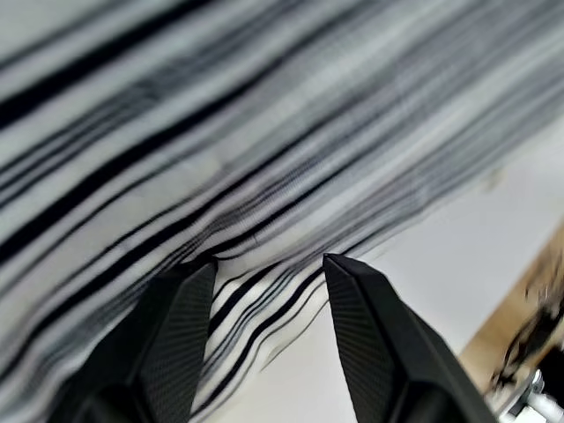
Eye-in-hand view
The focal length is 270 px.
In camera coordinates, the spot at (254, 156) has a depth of 0.08 m.
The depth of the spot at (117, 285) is 0.09 m.
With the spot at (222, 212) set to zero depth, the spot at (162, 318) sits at -0.03 m.
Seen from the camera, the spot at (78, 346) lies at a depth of 0.09 m.
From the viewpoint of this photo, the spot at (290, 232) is 0.10 m away.
